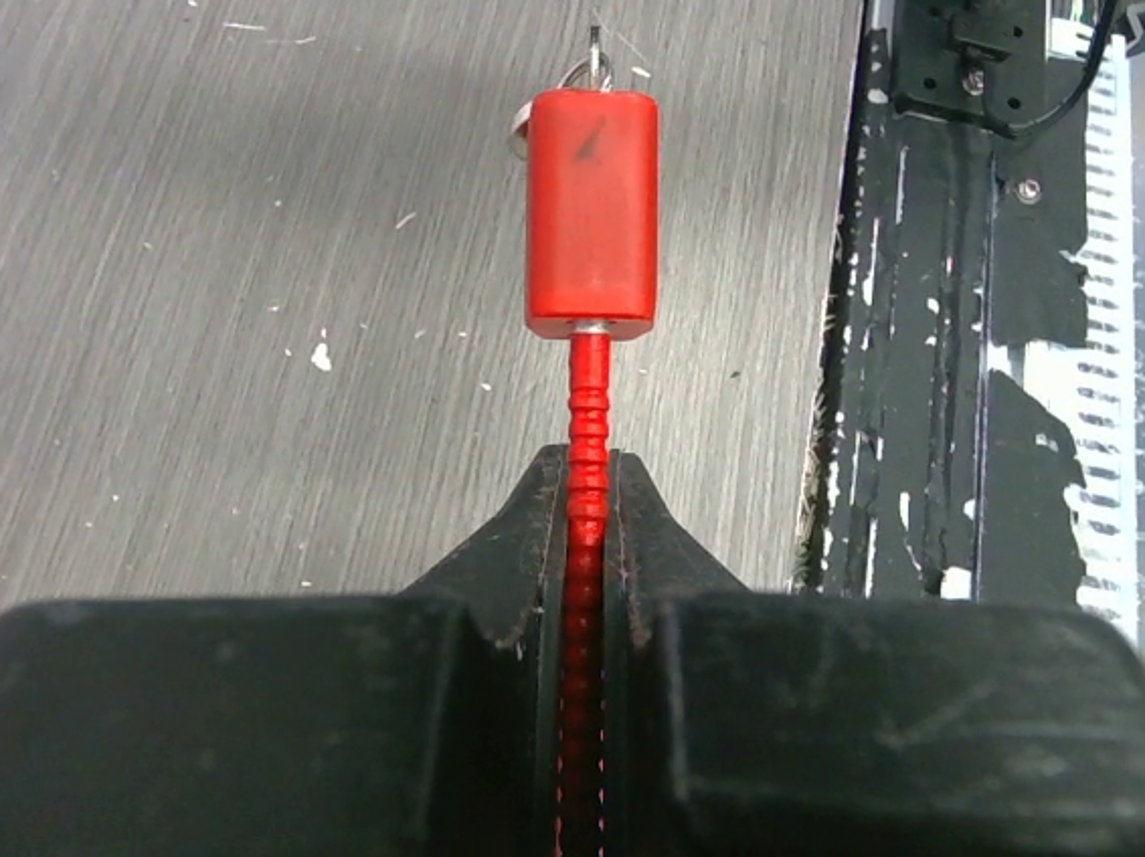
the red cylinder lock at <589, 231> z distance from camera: 10.3 centimetres.
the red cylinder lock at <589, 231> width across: 1.7 centimetres.
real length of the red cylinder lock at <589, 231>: 3.0 centimetres.
